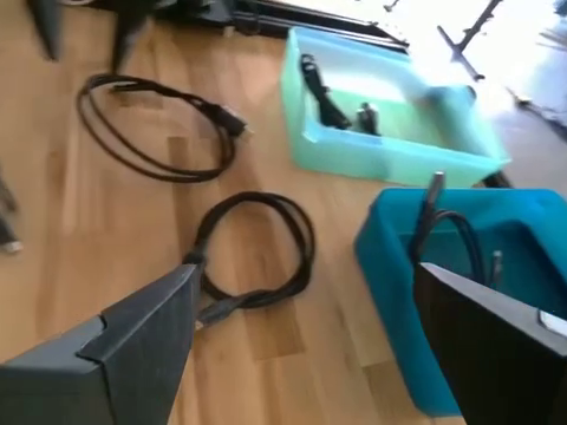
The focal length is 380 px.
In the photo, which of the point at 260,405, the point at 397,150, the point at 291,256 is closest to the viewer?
the point at 260,405

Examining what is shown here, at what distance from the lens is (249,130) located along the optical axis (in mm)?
429

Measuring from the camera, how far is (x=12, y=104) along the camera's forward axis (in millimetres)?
348

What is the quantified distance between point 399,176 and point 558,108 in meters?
3.308

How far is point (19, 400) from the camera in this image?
0.041m

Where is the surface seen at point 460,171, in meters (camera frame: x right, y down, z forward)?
(0.203, -0.047, 0.444)

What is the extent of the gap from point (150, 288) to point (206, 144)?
0.326 meters

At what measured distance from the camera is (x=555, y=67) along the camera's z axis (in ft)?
11.334

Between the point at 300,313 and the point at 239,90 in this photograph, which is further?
the point at 239,90

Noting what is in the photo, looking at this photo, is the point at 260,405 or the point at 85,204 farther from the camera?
the point at 85,204

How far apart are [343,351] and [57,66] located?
0.399 m

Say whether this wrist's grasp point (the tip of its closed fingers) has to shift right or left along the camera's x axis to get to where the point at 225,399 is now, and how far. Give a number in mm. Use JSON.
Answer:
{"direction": "left", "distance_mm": 49}

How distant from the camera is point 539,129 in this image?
264.4cm

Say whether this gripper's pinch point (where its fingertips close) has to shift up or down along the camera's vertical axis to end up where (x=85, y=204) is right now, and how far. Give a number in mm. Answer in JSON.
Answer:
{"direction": "up", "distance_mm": 25}

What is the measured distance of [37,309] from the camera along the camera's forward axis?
0.255m

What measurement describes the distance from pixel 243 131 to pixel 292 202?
9.7 cm

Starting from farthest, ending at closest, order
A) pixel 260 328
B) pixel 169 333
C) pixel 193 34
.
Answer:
pixel 193 34 → pixel 260 328 → pixel 169 333

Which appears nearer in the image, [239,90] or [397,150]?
[397,150]

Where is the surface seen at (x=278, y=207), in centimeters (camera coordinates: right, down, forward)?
(-0.5, -0.5, 36.5)

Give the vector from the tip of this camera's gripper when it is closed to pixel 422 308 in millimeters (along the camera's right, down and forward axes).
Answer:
(28, 7, -7)

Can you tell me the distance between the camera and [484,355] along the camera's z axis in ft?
0.253

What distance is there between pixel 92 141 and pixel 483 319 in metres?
0.362

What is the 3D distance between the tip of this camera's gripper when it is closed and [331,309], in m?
0.232

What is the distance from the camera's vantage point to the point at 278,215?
0.373 m

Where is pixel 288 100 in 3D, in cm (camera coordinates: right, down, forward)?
(0.6, -13.3, 45.8)

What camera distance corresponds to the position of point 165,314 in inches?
3.15

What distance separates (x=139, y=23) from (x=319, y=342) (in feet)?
0.944
